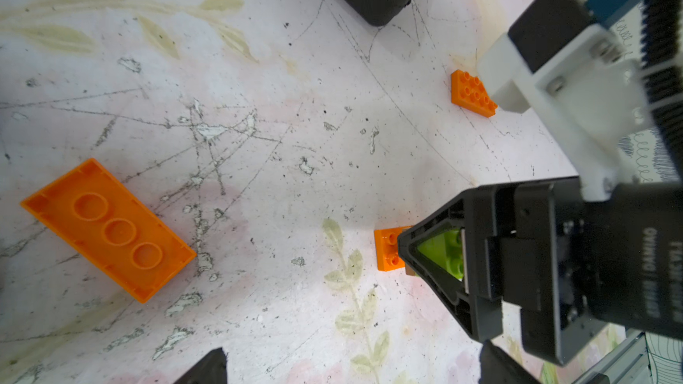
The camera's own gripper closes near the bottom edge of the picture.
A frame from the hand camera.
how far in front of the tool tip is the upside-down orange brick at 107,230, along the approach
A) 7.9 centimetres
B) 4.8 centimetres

B)

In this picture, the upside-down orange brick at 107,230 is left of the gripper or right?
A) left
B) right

A)

